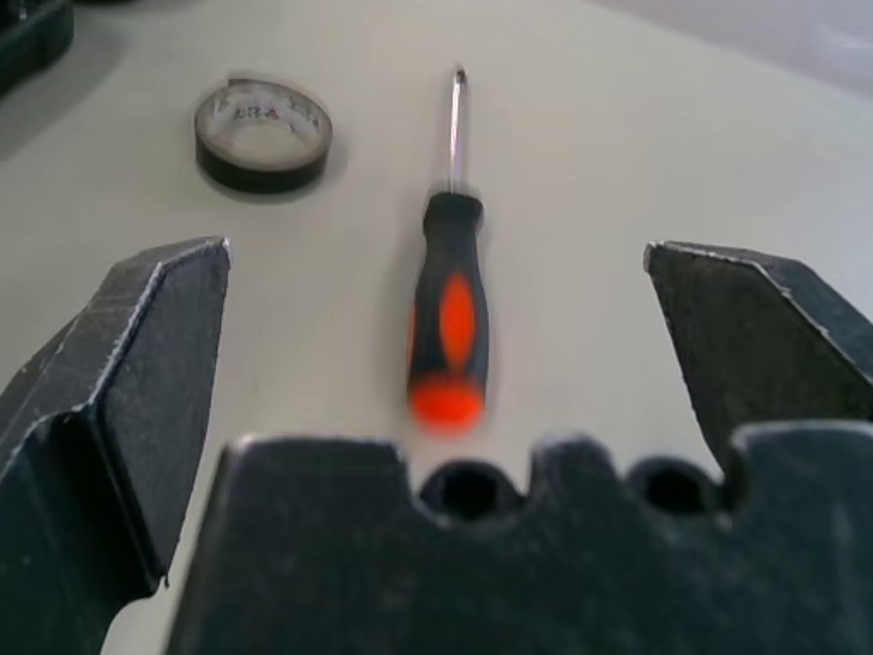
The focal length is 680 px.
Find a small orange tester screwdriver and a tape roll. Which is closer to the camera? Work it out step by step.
Small orange tester screwdriver: at (450, 328), depth ~ 20.8 cm
Tape roll: at (263, 132), depth ~ 25.9 cm
Comparison: 20.8 < 25.9
Closer: small orange tester screwdriver
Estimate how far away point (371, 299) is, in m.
0.227
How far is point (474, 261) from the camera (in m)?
0.234
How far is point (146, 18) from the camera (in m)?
0.299
